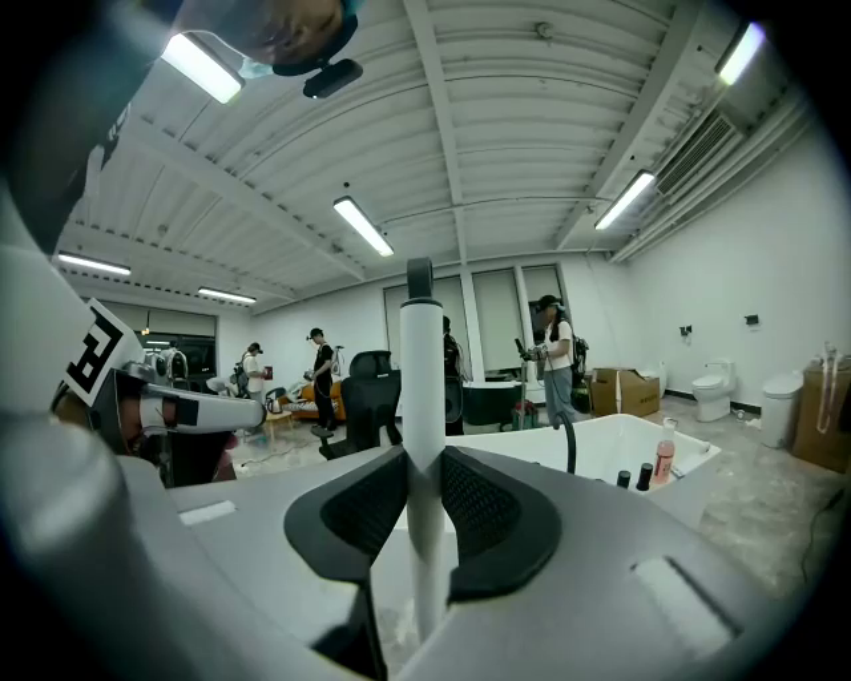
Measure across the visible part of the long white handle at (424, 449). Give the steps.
Actual size ≈ 1.9 cm
Endpoints: (404, 450), (443, 449)
Size in the image = √((443 - 404)² + (450 - 449)²) = 39 px
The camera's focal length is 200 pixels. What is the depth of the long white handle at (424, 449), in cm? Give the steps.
Distance from the camera = focal length × actual size / size in the image = 200 × 1.9 / 39 = 9.7 cm
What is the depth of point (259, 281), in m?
3.11
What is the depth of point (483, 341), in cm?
347.7
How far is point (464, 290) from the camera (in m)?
3.51
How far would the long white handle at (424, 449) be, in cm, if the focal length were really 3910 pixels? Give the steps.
Distance from the camera = focal length × actual size / size in the image = 3910 × 1.9 / 39 = 190.5 cm
